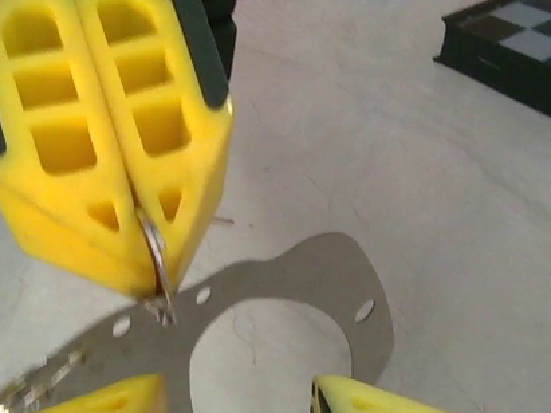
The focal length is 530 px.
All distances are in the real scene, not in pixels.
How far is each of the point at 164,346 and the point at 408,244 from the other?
164mm

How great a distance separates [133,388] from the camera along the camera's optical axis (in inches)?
3.24

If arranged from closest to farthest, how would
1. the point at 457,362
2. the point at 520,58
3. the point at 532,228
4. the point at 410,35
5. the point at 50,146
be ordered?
the point at 50,146
the point at 457,362
the point at 532,228
the point at 520,58
the point at 410,35

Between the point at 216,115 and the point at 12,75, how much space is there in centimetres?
3.9

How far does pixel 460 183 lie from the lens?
15.10 inches

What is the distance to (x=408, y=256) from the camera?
1.095 feet

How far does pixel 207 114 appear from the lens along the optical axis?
103mm

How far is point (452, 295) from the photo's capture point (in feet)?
1.025

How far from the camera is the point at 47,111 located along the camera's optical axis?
0.093 meters

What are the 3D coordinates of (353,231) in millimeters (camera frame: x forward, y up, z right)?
(350, -16, 50)

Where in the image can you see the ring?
(154,246)

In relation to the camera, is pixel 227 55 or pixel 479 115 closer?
pixel 227 55

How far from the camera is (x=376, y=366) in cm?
27.9

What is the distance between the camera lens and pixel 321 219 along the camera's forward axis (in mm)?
358

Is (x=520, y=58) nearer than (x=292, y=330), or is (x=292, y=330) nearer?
(x=292, y=330)

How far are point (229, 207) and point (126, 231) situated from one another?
0.274 metres

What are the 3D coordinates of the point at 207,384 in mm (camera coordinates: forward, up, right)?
(271, -92, -36)
